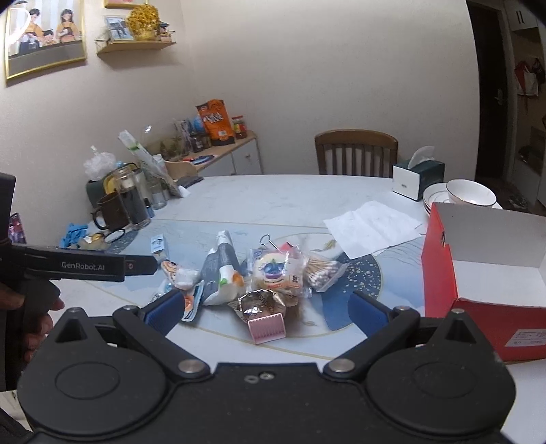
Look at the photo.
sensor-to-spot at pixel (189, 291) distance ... 0.398 m.
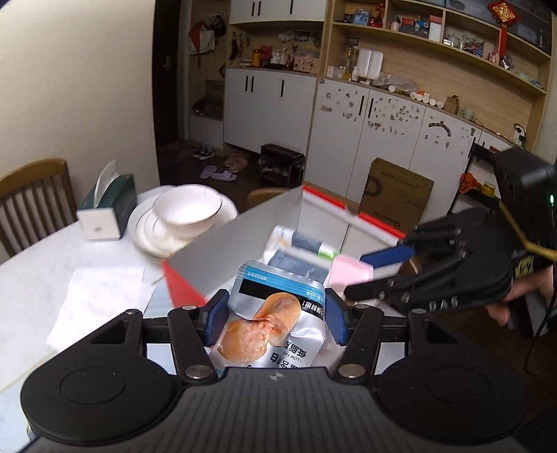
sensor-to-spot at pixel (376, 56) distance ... 1.594 m.
